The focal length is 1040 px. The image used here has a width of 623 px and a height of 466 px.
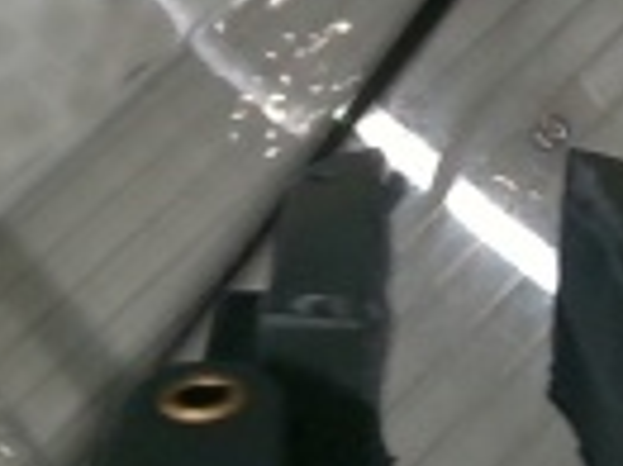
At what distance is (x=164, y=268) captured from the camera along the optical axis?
8.22 inches

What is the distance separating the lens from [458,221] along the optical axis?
0.659 ft

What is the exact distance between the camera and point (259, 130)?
216mm

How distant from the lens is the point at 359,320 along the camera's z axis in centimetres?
7.6

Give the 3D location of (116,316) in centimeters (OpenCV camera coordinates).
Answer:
(-3.8, 1.6, 20.7)

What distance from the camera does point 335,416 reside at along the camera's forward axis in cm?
7.5

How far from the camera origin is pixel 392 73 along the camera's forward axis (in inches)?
8.48

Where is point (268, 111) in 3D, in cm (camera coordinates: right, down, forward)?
(-0.9, -2.6, 21.7)

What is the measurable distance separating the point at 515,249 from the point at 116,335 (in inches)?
3.11

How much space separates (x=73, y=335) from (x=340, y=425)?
0.464ft

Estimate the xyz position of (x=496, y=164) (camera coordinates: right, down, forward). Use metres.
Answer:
(0.037, -0.014, 0.204)

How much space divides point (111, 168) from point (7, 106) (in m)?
0.026

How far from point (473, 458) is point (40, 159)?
10.7cm

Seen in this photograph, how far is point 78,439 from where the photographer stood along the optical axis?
19.9 cm

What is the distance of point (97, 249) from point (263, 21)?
6.1 centimetres

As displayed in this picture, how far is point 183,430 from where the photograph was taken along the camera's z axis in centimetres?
6.8

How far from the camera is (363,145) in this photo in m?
0.211
